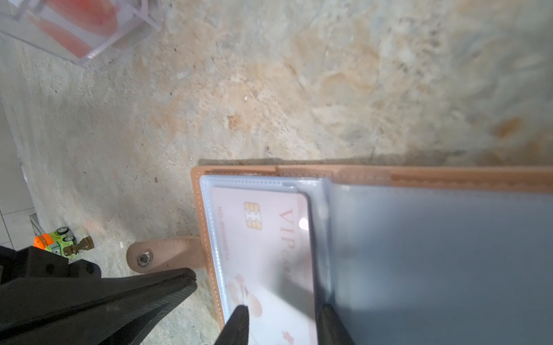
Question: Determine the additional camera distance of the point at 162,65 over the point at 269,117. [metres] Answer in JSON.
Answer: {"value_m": 0.04}

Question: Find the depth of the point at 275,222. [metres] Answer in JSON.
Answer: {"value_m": 0.10}

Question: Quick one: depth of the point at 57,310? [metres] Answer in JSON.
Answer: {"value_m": 0.11}

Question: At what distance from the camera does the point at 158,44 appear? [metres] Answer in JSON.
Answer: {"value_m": 0.13}

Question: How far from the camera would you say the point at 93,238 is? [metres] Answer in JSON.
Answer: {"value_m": 0.29}

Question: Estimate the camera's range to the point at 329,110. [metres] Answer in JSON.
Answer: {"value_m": 0.08}

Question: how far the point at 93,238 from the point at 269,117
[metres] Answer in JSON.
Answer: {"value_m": 0.31}

